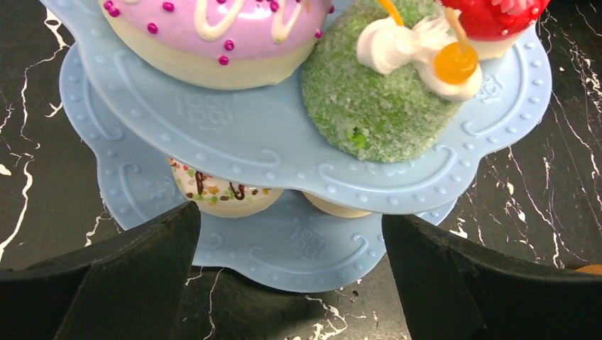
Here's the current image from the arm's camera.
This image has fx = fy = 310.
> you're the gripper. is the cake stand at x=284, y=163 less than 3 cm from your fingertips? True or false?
false
